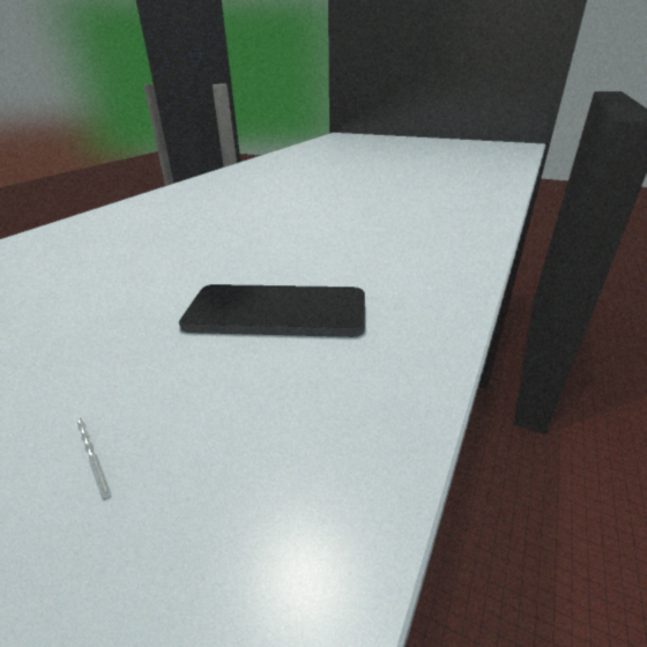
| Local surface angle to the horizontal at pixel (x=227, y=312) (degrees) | 0° |
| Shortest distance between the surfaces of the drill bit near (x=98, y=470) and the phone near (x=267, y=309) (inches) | 4.0 in |
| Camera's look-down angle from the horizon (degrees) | 32° |
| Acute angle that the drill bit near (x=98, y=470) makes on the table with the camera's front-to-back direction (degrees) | 37° |
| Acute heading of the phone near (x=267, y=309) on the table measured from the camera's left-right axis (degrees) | 4° |
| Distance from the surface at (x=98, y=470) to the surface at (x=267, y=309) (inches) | 6.8 in |
